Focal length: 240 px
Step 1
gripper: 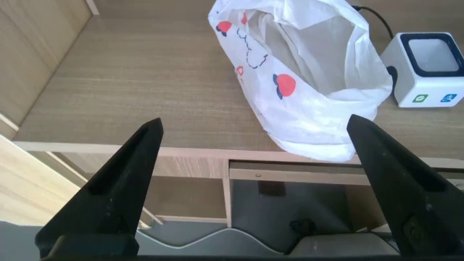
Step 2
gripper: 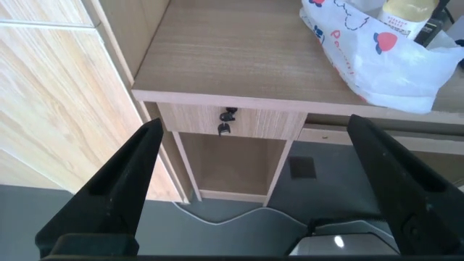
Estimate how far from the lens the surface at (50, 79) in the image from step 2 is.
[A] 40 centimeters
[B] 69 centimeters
[A] 40 centimeters
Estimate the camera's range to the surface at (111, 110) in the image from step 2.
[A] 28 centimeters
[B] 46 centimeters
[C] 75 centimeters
[B] 46 centimeters
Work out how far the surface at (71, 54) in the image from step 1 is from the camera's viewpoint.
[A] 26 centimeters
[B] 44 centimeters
[B] 44 centimeters
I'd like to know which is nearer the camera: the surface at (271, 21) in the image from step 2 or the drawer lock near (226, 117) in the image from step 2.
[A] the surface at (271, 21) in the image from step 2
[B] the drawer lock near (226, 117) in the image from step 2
[B] the drawer lock near (226, 117) in the image from step 2
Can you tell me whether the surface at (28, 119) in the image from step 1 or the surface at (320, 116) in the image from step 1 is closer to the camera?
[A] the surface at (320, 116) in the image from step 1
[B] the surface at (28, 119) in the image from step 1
[A] the surface at (320, 116) in the image from step 1
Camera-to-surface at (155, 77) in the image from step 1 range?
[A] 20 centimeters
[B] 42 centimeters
[B] 42 centimeters
